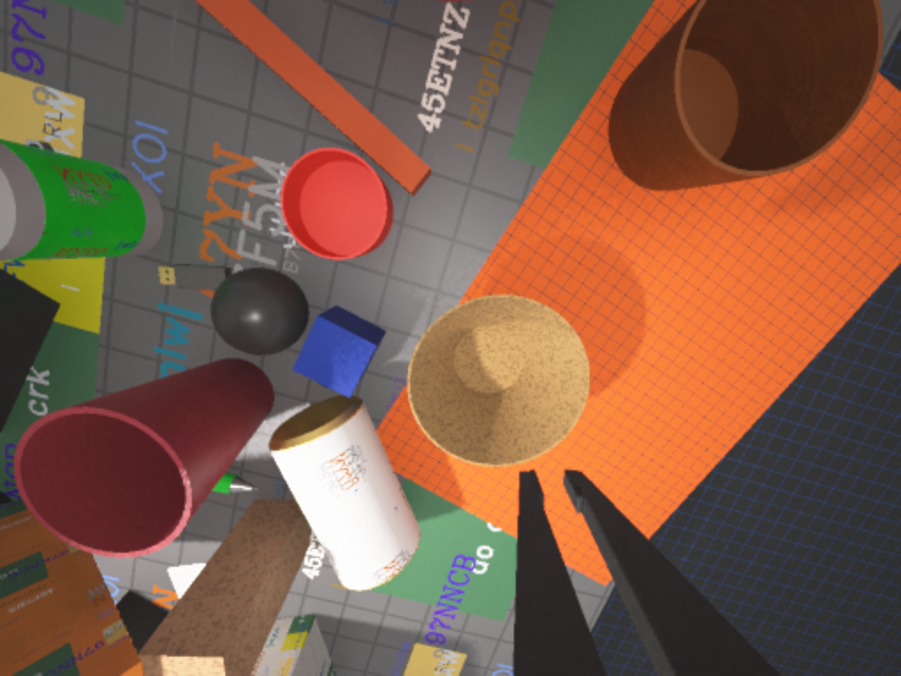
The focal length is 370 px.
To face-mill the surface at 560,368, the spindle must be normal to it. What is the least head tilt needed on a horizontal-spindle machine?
28°

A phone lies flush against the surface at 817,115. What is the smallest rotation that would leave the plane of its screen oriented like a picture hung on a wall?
2°

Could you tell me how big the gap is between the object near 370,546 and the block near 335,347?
0.007 metres

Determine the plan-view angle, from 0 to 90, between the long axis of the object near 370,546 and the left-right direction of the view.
70°

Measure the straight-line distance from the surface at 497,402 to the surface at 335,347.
0.123 metres

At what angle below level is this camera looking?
76°

